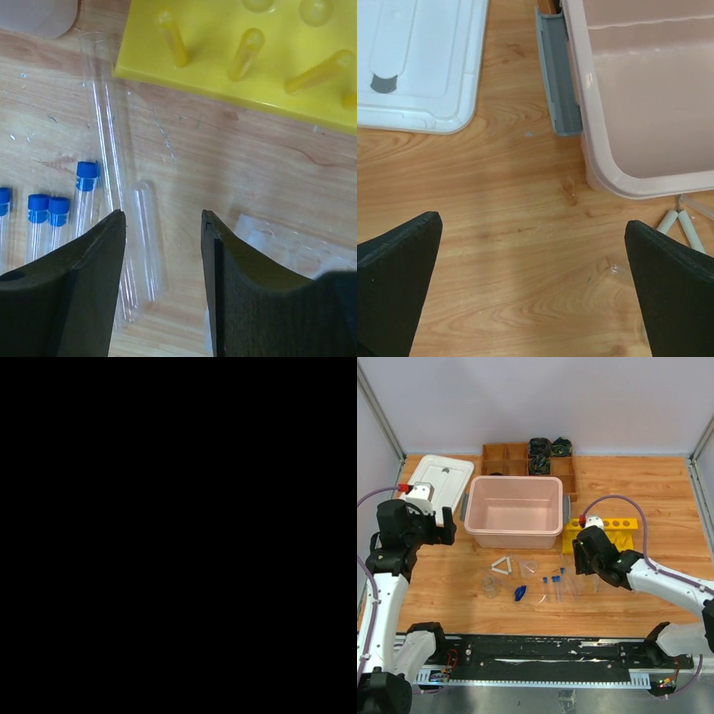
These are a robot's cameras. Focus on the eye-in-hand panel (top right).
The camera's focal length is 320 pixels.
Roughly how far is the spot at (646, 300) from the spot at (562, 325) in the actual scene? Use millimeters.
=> About 232 millimeters
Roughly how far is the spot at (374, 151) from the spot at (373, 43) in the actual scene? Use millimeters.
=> About 131 millimeters
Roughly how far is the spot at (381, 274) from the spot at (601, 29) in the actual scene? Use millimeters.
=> About 339 millimeters
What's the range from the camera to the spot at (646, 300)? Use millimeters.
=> About 120 millimeters
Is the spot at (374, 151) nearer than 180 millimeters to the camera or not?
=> Nope
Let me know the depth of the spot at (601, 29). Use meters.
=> About 0.348 meters
